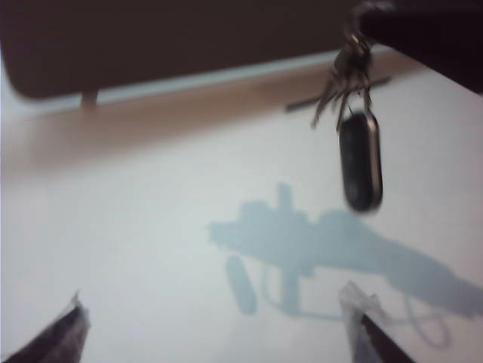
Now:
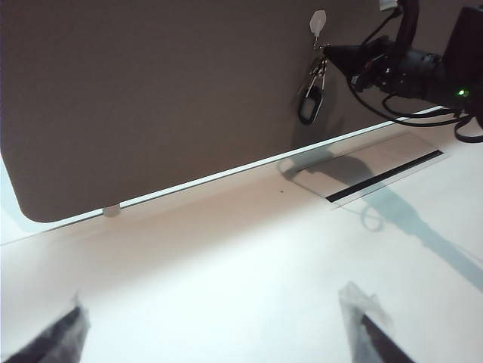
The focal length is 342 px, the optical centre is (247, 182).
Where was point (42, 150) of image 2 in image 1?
[28, 32]
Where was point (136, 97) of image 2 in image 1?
out of view
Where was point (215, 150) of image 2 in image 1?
[182, 58]
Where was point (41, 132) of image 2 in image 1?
[28, 14]
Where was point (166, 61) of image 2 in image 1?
out of view
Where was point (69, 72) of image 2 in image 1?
out of view
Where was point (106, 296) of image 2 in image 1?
[87, 165]
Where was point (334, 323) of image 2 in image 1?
[278, 193]
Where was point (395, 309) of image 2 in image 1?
[328, 187]
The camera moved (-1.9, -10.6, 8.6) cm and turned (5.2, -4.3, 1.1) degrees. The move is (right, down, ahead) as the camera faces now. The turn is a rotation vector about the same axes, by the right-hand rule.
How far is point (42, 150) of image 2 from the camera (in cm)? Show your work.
In image 1: (28, 32)
Lens distortion: small
With the camera's turn undone = (28, 32) rotated by (-5.2, 4.3, -1.1) degrees = (67, 77)
Disparity in y = 77 - 150 = -73 px
Pixels from centre = 77 - 182 = -105 px
Depth = (focal length * move down - pixels from centre * move ahead) / disparity = (342 * (-10.6) - (-105) * 8.6) / (-73) = (-3625.2 - (-903)) / (-73) = -2722.2 / (-73) = 37.3 cm
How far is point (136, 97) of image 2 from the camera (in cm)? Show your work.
In image 1: out of view, so can't triangulate
Depth by eye: about 39.5 cm
